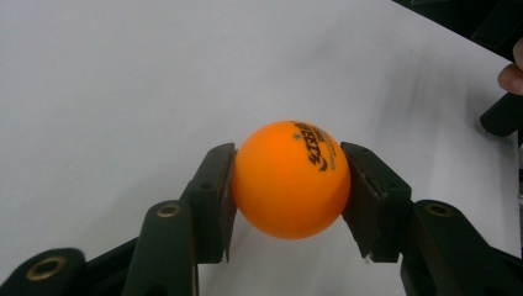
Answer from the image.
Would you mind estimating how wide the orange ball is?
3.3cm
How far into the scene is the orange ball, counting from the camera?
6.5cm
